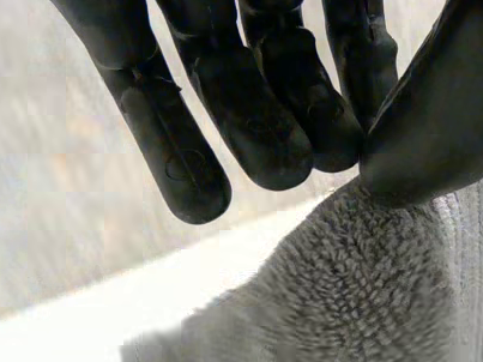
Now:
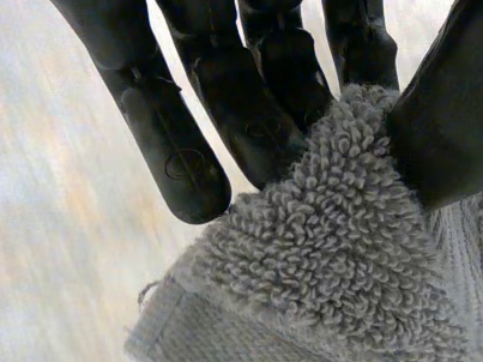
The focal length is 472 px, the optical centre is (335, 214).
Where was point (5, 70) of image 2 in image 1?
out of view
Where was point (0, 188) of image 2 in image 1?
out of view
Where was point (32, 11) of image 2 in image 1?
out of view
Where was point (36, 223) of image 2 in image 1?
out of view
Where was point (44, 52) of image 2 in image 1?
out of view
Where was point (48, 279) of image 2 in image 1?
out of view
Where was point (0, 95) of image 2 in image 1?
out of view
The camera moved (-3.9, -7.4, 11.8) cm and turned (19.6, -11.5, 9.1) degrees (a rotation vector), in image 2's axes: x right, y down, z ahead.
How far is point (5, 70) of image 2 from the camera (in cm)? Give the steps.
In image 1: out of view, so can't triangulate
Depth by eye ≈ 48.2 cm
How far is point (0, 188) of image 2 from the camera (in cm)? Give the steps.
In image 1: out of view, so can't triangulate
Depth by eye ≈ 46.4 cm
